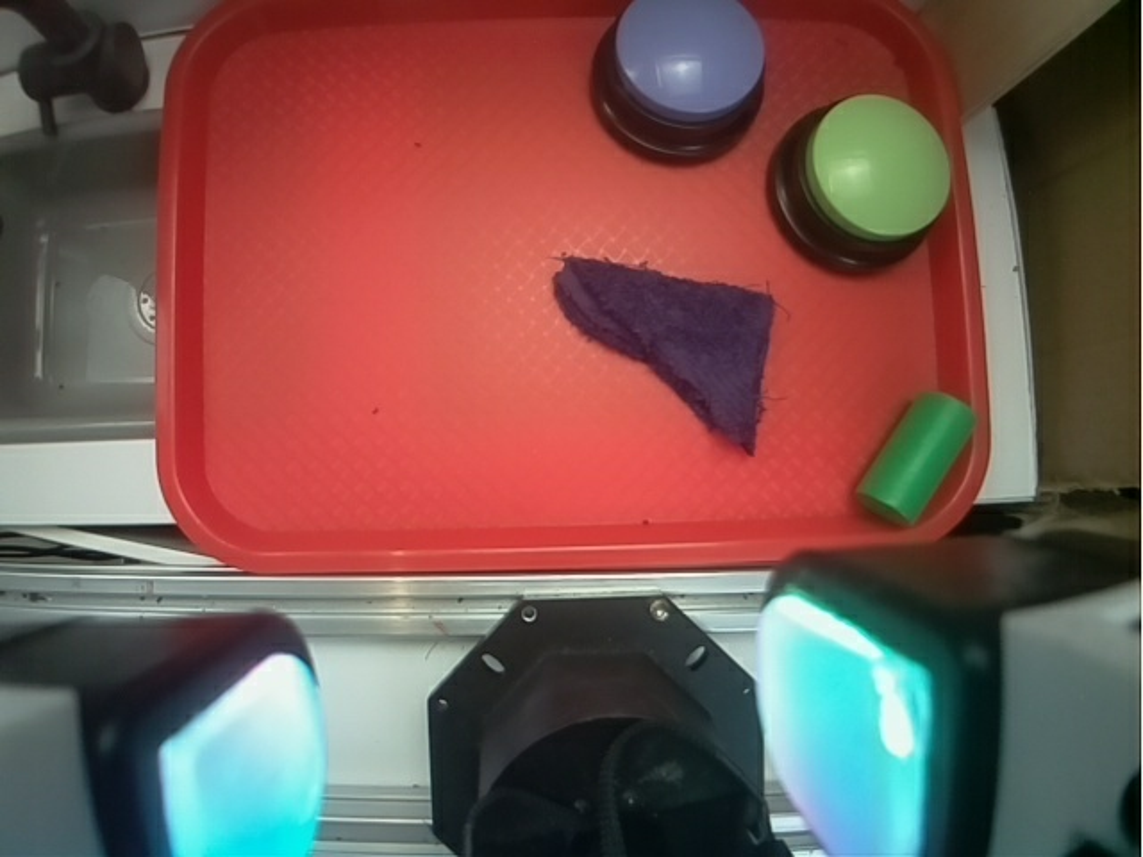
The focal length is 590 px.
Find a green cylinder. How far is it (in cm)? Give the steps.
Position in the image: (917, 456)
Endpoints: (880, 514), (957, 398)
Span in pixels = √((957 − 880)² + (514 − 398)²) = 139 px
Physical span ≈ 6.7 cm
Distance = focal length × physical span / span in pixels = 590 × 6.7 / 139 = 28.4 cm
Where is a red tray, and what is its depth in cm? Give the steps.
Position in the image: (359, 270)
Endpoints: (158, 287), (977, 287)
Span in pixels = 977 − 158 = 819 px
Physical span ≈ 40.9 cm
Distance = focal length × physical span / span in pixels = 590 × 40.9 / 819 = 29.5 cm
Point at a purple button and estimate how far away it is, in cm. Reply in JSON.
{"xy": [683, 68], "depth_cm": 26.5}
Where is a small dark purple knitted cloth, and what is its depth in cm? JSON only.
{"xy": [683, 340], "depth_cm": 28.0}
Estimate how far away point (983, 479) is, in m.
0.277
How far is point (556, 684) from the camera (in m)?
0.235
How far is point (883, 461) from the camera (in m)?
0.281
